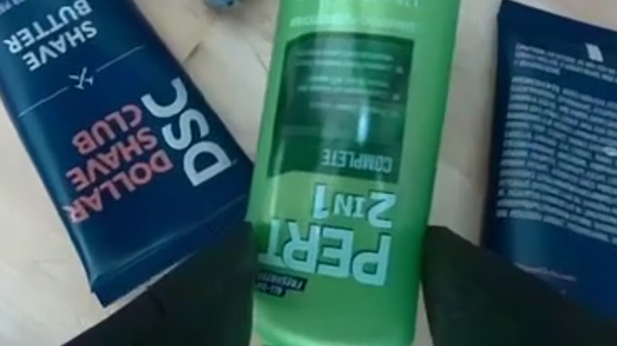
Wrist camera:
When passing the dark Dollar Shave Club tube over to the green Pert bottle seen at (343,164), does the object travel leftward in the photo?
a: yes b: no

b

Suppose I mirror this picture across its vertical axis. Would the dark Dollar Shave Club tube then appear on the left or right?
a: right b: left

a

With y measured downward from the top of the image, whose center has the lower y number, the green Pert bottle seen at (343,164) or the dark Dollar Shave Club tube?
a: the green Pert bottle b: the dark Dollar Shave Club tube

b

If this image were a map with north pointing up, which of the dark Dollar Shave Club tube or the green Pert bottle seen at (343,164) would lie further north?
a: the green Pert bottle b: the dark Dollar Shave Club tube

b

